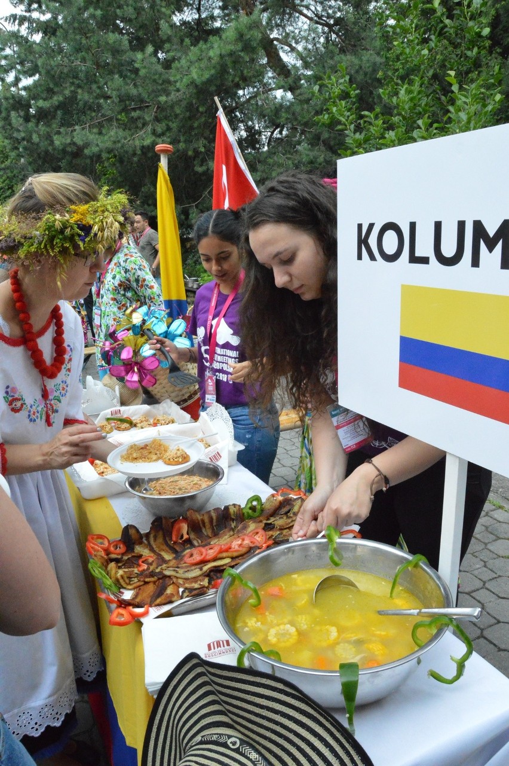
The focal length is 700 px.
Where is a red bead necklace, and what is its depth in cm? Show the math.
Location: (33, 342)
Opposite edges: (16, 269), (51, 424)
Size in pixels = √((51 - 16)² + (424 - 269)²) = 159 px
Actual size ≈ 38.5 cm
Depth = focal length · actual size / size in pixels = 700 · 38.5 / 159 = 169.5 cm
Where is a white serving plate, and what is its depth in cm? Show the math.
Location: (156, 465)
Opposite edges: (109, 465), (204, 450)
Size in pixels = √((204 - 109)² + (465 - 450)²) = 96 px
Actual size ≈ 24.7 cm
Depth = focal length · actual size / size in pixels = 700 · 24.7 / 96 = 180.1 cm
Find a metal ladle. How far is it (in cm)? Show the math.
Location: (438, 612)
Opposite edges: (378, 611), (481, 612)
Size in pixels = √((481 - 378)² + (612 - 611)²) = 103 px
Actual size ≈ 15.2 cm
Depth = focal length · actual size / size in pixels = 700 · 15.2 / 103 = 103.3 cm
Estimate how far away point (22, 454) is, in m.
1.63
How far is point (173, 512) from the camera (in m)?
1.68
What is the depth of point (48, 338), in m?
1.75
